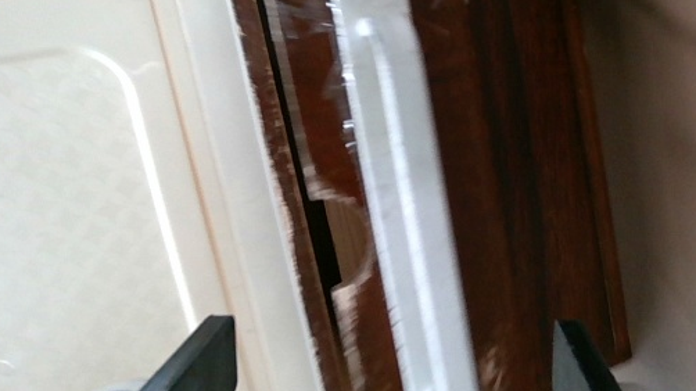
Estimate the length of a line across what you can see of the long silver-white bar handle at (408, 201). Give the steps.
True span: about 3.3 cm
Edges: (368, 209), (445, 194)
Span in pixels = sqrt((445 - 368)^2 + (209 - 194)^2) = 78 px
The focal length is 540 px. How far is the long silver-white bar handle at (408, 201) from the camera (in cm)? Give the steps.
Distance from the camera = focal length * true span / span in pixels = 540 * 3.3 / 78 = 22.8 cm
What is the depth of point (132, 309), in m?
0.305
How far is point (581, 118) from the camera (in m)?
0.354
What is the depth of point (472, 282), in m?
0.258
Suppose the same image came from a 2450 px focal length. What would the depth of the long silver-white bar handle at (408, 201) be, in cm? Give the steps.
Distance from the camera = focal length * true span / span in pixels = 2450 * 3.3 / 78 = 103.7 cm
